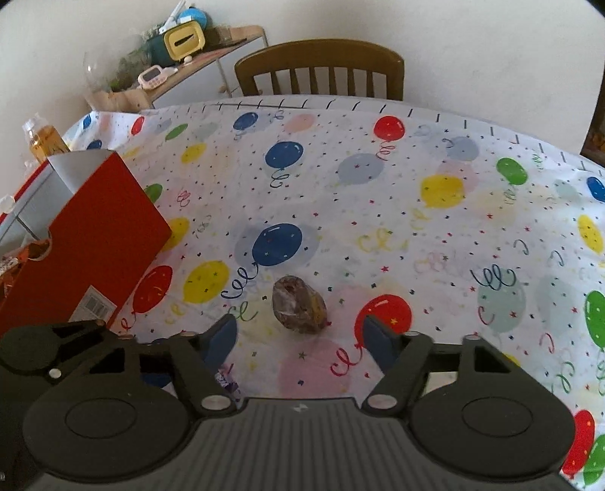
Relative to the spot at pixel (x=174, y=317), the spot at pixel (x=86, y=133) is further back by 286 millimetres.
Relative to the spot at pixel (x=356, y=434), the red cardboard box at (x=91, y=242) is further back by 137 millimetres.
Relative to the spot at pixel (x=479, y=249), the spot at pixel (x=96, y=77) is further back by 363 millimetres.
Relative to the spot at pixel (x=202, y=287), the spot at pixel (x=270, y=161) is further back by 84 millimetres.
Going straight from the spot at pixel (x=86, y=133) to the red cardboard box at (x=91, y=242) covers 539 millimetres.
